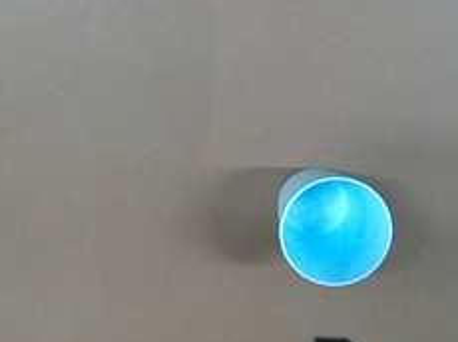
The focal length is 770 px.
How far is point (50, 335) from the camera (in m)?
0.637
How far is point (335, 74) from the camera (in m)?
0.605
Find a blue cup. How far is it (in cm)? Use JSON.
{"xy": [333, 219], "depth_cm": 59.0}
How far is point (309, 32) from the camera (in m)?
0.603
